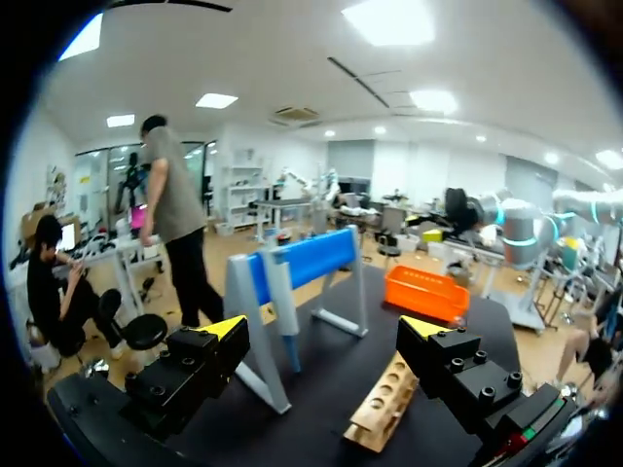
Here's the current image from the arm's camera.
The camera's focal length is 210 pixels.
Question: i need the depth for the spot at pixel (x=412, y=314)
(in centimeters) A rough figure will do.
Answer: 57 centimeters.

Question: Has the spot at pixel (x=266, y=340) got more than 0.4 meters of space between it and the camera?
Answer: No.

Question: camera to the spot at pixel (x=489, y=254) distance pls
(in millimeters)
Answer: 1345 millimeters.

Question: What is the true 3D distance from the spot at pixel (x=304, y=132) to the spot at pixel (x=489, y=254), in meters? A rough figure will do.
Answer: 5.02 meters.

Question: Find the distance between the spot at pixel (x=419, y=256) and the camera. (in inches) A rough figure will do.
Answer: 131 inches.

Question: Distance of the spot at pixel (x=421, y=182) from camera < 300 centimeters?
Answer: No.

